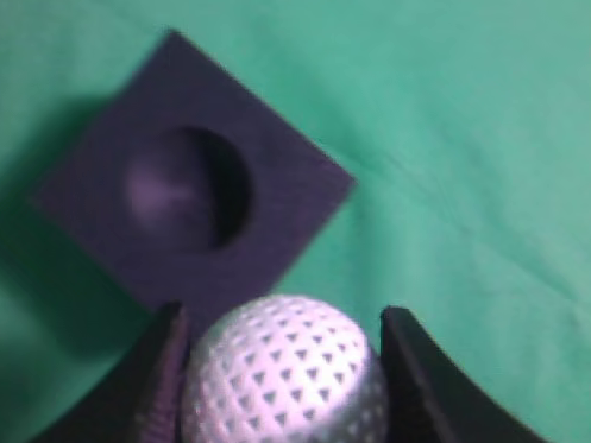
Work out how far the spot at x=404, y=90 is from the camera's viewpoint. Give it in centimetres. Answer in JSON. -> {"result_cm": 27.8}
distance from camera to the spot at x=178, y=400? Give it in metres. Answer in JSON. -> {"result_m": 0.100}
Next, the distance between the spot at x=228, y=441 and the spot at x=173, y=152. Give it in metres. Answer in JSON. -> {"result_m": 0.128}
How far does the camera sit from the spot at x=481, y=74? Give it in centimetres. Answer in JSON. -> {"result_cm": 27.6}
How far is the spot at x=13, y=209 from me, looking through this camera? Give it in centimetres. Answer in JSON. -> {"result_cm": 28.7}
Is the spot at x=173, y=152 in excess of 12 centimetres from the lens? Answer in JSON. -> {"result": true}
